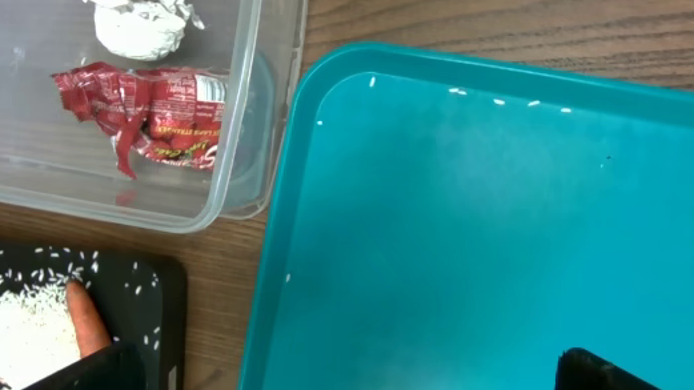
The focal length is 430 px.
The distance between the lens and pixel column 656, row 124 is 256 mm.
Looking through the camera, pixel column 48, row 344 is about 322 mm away.
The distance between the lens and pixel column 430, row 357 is 278 mm.
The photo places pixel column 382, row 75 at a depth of 282 mm.
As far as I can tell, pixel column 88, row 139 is 320 mm from the camera.
